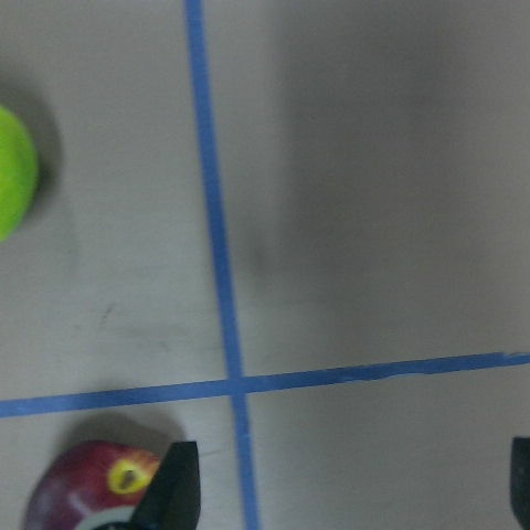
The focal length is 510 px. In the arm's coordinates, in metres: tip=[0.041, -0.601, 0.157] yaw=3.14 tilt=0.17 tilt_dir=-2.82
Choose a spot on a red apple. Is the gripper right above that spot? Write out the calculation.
Red apple: pixel (99, 475)
Where the gripper would land: (293, 346)
Error right in the image ≈ -0.106 m
Error up in the image ≈ -0.052 m
Image right, in the arm's axes = (cos(yaw), sin(yaw)) = (cos(3.14), sin(3.14)) = (-1.000, 0.002)
Image up, in the arm's axes = (-sin(yaw), cos(yaw)) = (-0.002, -1.000)
Move = error right * image right + error up * image up = -0.106 * (-1.000, 0.002) + (-0.052) * (-0.002, -1.000) = (0.106, 0.052) m
Target = tip + move = (0.041, -0.601) + (0.106, 0.052) = (0.147, -0.549) m
Distance to move = sqrt(0.106^2 + 0.052^2) = 0.118 m
Lined up (within 0.02 m)? 0.118 >= 0.02, so no
